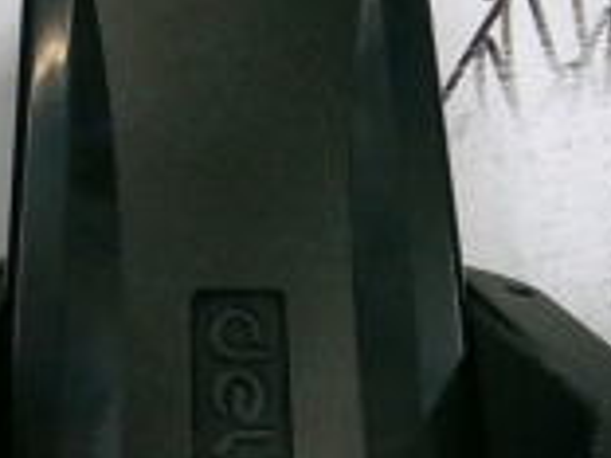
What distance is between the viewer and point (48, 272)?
79 millimetres

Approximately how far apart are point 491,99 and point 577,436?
7.8cm

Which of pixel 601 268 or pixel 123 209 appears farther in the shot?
pixel 601 268

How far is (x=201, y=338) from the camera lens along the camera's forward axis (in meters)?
0.079

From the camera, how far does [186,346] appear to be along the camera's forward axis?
7.9cm

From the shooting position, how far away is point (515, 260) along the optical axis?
0.428ft

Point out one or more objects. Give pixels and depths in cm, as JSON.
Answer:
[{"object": "eraser", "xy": [236, 295], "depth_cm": 8.1}]

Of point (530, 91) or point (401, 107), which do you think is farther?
point (530, 91)

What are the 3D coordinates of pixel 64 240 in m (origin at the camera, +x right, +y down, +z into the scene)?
(-0.024, 0.001, 0.081)

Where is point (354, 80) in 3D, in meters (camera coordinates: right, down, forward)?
(0.005, -0.015, 0.091)

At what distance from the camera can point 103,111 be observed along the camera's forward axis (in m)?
0.086

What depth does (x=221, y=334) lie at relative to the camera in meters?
0.080

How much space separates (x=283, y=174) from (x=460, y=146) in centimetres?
5.7

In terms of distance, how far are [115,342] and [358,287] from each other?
0.024 metres

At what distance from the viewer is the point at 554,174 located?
5.34 inches

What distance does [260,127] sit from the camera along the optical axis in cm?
8.8
